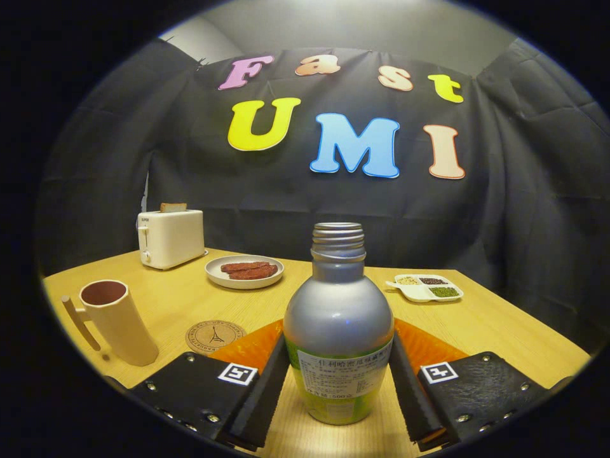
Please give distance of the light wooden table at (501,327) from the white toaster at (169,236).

29.4 in

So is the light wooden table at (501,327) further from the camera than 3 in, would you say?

yep

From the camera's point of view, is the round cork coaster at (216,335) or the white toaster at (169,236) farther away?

the white toaster

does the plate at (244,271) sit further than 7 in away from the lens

yep

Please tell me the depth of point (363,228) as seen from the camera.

27.7 in

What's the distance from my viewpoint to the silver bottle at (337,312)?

3.5 in

